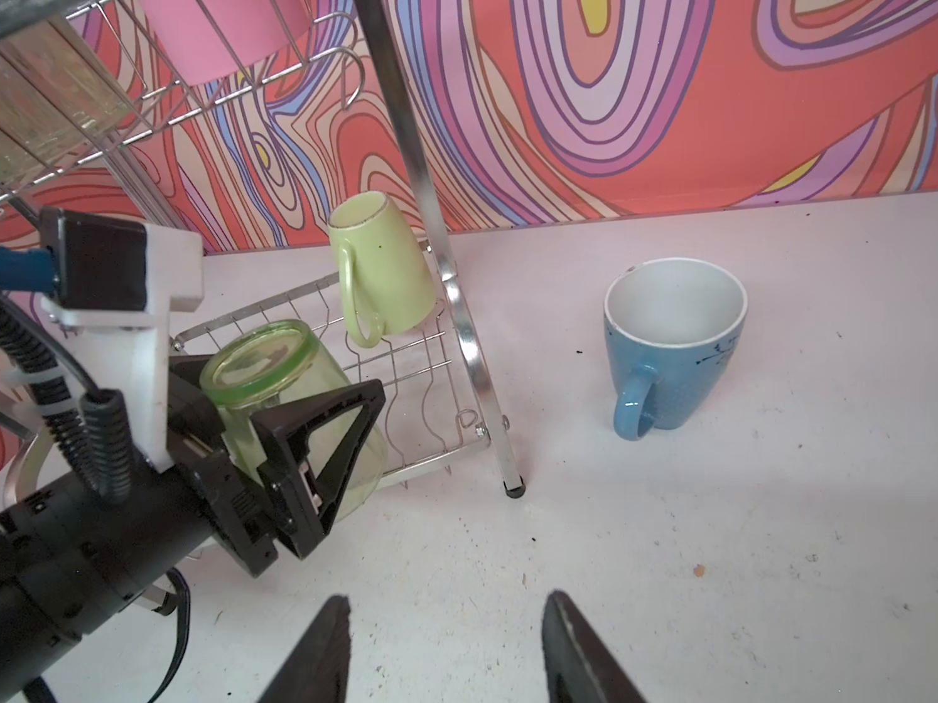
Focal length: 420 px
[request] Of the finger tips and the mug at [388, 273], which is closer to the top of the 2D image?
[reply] The mug at [388, 273]
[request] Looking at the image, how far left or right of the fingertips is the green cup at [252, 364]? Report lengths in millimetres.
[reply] Left by 91 mm
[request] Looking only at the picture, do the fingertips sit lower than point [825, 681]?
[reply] No
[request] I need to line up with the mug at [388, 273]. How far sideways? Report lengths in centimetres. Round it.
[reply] Left by 4 cm
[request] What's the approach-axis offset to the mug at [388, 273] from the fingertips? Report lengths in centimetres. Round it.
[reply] Approximately 30 cm
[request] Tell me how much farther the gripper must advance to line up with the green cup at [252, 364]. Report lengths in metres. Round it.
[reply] Approximately 0.13 m
